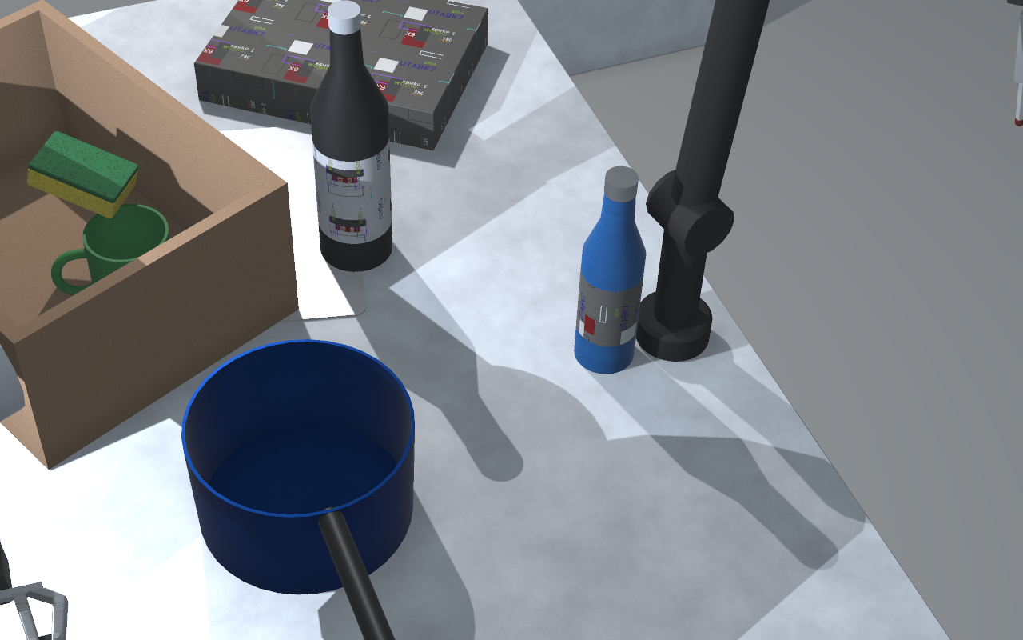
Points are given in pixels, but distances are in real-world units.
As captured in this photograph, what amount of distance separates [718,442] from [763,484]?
0.063 metres

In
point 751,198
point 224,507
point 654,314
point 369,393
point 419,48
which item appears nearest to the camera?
point 224,507

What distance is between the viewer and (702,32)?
3373mm

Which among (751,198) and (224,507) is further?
(751,198)

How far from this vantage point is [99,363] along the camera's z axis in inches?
58.84

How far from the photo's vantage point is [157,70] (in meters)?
1.940

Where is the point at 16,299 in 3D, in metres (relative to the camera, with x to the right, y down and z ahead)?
(-0.500, -0.021, 1.668)

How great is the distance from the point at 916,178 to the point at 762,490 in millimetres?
1741

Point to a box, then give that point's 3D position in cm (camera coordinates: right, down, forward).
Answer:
[398, 53], at (-12.9, -30.5, 188.8)

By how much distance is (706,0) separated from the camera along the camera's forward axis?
3.316 metres

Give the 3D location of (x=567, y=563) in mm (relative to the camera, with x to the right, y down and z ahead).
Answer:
(50, 217, 1470)

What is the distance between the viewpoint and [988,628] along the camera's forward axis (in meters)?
2.436

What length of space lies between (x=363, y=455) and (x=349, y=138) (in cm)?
30.4

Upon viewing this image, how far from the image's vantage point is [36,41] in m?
1.747

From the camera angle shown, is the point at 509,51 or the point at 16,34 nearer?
the point at 16,34

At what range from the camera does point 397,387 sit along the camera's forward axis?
1.465 meters

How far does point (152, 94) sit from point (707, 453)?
2.127ft

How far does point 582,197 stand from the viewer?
1809mm
